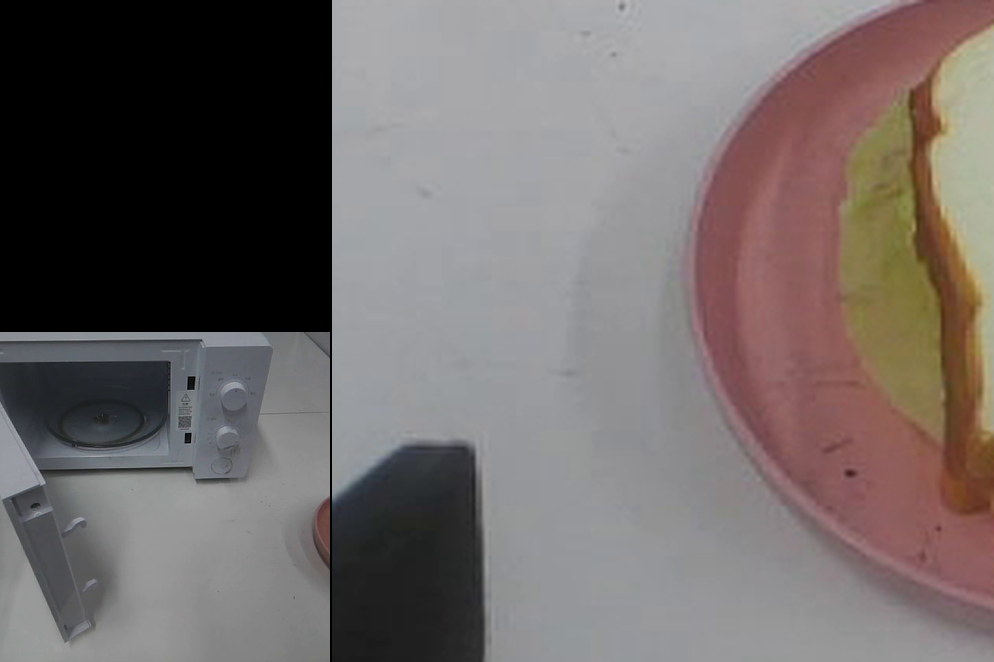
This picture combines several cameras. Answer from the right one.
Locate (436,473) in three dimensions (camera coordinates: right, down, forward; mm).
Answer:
(-15, 10, 113)

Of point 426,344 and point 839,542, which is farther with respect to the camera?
point 426,344

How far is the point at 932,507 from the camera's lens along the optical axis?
38.2cm

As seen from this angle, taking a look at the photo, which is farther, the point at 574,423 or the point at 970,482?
the point at 574,423

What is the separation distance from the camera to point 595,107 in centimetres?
48.7

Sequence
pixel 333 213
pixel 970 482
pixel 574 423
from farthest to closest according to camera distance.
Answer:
pixel 333 213, pixel 574 423, pixel 970 482

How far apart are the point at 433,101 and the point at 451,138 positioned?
0.74 inches

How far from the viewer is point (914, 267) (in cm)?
40.0

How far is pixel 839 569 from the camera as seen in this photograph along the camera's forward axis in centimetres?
38.3

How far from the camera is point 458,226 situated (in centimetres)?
46.5

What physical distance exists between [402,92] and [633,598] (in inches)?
7.65

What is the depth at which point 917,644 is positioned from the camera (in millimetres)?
369

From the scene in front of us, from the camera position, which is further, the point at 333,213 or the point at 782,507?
the point at 333,213

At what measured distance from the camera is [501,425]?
0.421 metres

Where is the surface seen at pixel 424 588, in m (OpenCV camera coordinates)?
(-0.015, 0.017, 0.110)

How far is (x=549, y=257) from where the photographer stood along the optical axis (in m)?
0.453

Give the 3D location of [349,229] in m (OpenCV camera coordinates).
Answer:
(-0.090, -0.030, 0.470)

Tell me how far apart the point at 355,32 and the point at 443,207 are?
0.087m

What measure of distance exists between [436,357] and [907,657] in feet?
0.501

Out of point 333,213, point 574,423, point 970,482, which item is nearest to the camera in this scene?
point 970,482

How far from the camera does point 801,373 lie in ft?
1.340

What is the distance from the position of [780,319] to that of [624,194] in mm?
73
